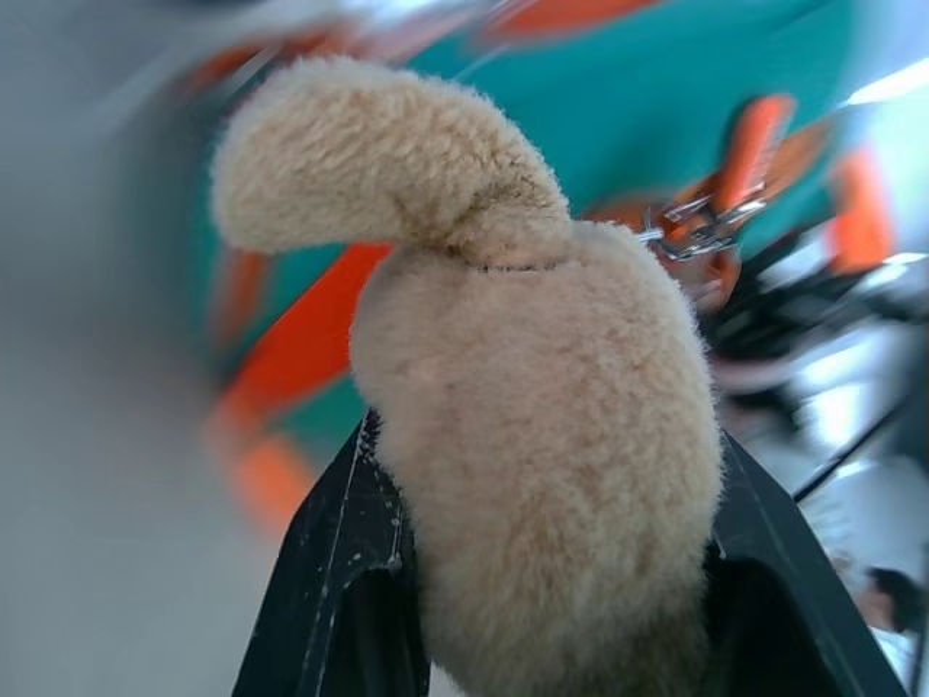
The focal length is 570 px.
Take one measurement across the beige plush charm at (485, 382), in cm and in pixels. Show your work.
True size ≈ 4.0 cm
Endpoints: (380, 434), (678, 287)
Size in the image = √((678 − 380)² + (434 − 287)²) = 332 px
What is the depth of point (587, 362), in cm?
6.1
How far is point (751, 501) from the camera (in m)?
0.06
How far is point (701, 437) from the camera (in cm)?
6.1
